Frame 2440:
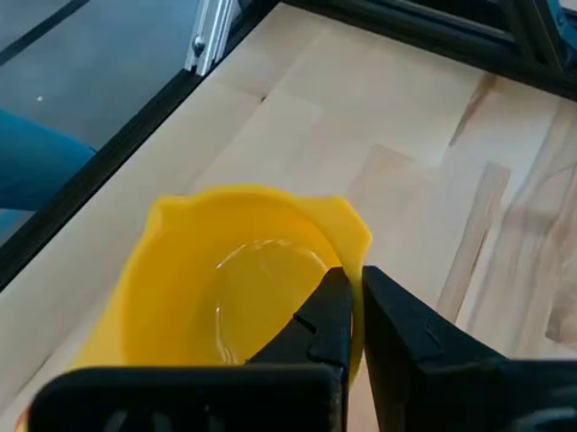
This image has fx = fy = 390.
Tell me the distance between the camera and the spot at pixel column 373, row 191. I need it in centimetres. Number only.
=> 24.3
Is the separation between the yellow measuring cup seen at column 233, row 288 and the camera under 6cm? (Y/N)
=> N
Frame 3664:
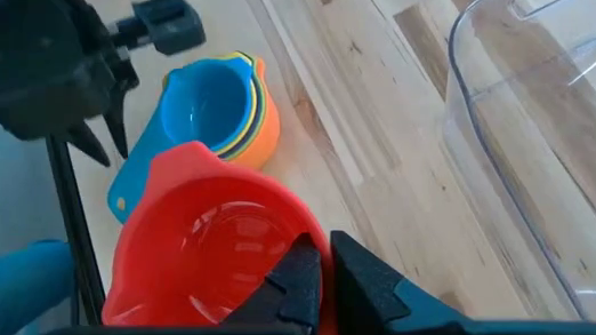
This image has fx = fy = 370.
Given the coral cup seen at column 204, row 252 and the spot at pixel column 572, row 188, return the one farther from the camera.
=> spot at pixel column 572, row 188
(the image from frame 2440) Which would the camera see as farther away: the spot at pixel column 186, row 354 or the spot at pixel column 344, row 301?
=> spot at pixel column 186, row 354
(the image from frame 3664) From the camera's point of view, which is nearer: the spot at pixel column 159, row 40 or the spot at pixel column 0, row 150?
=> spot at pixel column 159, row 40
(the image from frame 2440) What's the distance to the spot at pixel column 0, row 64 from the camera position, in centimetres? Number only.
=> 159.3
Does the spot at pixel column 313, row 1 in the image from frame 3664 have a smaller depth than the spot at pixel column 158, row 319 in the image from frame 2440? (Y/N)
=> N
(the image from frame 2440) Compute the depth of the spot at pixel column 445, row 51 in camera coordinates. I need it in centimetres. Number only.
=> 29.5
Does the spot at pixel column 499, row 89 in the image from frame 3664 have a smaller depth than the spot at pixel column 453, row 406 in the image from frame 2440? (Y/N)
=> N
